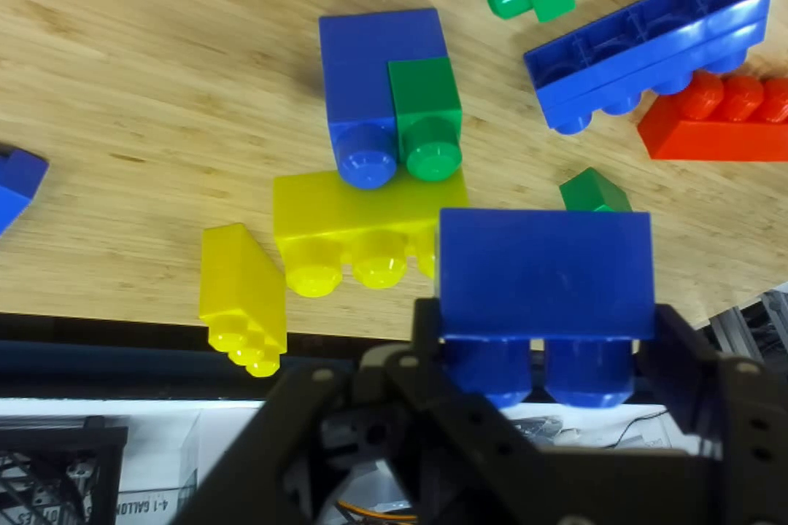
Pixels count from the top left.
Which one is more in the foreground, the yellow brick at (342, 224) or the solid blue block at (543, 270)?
solid blue block

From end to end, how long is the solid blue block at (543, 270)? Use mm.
62

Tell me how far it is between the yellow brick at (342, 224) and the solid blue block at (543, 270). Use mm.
129

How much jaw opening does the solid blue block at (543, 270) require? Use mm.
38

